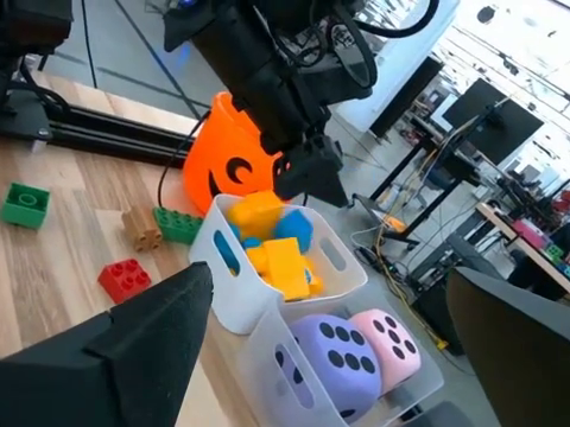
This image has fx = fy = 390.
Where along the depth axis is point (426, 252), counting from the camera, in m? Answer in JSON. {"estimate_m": 3.418}
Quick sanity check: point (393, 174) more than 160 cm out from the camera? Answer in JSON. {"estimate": true}
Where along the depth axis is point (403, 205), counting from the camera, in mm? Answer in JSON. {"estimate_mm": 3901}
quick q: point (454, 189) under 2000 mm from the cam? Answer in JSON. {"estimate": false}
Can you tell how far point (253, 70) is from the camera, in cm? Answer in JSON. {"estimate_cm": 30.1}
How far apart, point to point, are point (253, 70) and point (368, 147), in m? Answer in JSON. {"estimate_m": 5.384}
